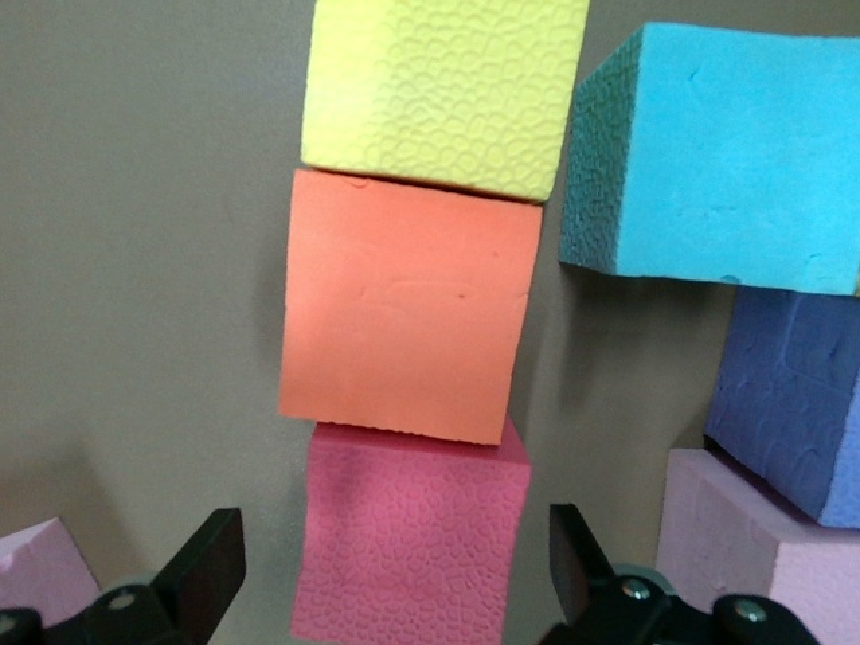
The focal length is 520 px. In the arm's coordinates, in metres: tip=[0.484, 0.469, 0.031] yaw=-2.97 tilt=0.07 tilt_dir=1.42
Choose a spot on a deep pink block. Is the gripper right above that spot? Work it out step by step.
Deep pink block: pixel (413, 516)
Spot straight below the gripper: (399, 513)
Offset right in the image ≈ 0.006 m
Offset up in the image ≈ 0.019 m
Image right, in the arm's axes = (cos(yaw), sin(yaw)) = (cos(-2.97), sin(-2.97)) = (-0.985, -0.171)
Image up, in the arm's axes = (-sin(yaw), cos(yaw)) = (0.171, -0.985)
Move = offset right × image right + offset up × image up = 0.006 × (-0.985, -0.171) + 0.019 × (0.171, -0.985) = (-0.003, -0.020) m
Goal = tip + move = (0.484, 0.469) + (-0.003, -0.020) = (0.481, 0.449) m
Length of the move = √((-0.003)² + (-0.020)²) = 0.02022 m
Lined up (within 0.02 m)? 0.02022 ≥ 0.02, so no
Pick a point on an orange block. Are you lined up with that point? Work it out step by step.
Orange block: pixel (410, 276)
Spot straight below the gripper: (399, 513)
Offset right in the image ≈ 0.007 m
Offset up in the image ≈ 0.078 m
Image right, in the arm's axes = (cos(yaw), sin(yaw)) = (cos(-2.97), sin(-2.97)) = (-0.985, -0.171)
Image up, in the arm's axes = (-sin(yaw), cos(yaw)) = (0.171, -0.985)
Move = offset right × image right + offset up × image up = 0.007 × (-0.985, -0.171) + 0.078 × (0.171, -0.985) = (0.006, -0.078) m
Goal = tip + move = (0.484, 0.469) + (0.006, -0.078) = (0.490, 0.391) m
Length of the move = √(0.006² + (-0.078)²) = 0.078 m
Lined up (within 0.02 m)? 0.078 ≥ 0.02, so no
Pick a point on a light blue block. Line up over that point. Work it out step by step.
Light blue block: pixel (715, 171)
Spot straight below the gripper: (399, 513)
Offset right in the image ≈ 0.079 m
Offset up in the image ≈ 0.101 m
Image right, in the arm's axes = (cos(yaw), sin(yaw)) = (cos(-2.97), sin(-2.97)) = (-0.985, -0.171)
Image up, in the arm's axes = (-sin(yaw), cos(yaw)) = (0.171, -0.985)
Move = offset right × image right + offset up × image up = 0.079 × (-0.985, -0.171) + 0.101 × (0.171, -0.985) = (-0.061, -0.113) m
Goal = tip + move = (0.484, 0.469) + (-0.061, -0.113) = (0.423, 0.356) m
Length of the move = √((-0.061)² + (-0.113)²) = 0.128 m
Lined up to begin with (within 0.02 m)? 0.128 ≥ 0.02, so no
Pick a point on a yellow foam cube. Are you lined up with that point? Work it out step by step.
Yellow foam cube: pixel (446, 93)
Spot straight below the gripper: (399, 513)
Offset right in the image ≈ 0.015 m
Offset up in the image ≈ 0.116 m
Image right, in the arm's axes = (cos(yaw), sin(yaw)) = (cos(-2.97), sin(-2.97)) = (-0.985, -0.171)
Image up, in the arm's axes = (-sin(yaw), cos(yaw)) = (0.171, -0.985)
Move = offset right × image right + offset up × image up = 0.015 × (-0.985, -0.171) + 0.116 × (0.171, -0.985) = (0.005, -0.117) m
Goal = tip + move = (0.484, 0.469) + (0.005, -0.117) = (0.489, 0.352) m
Length of the move = √(0.005² + (-0.117)²) = 0.117 m
Lined up (within 0.02 m)? 0.117 ≥ 0.02, so no
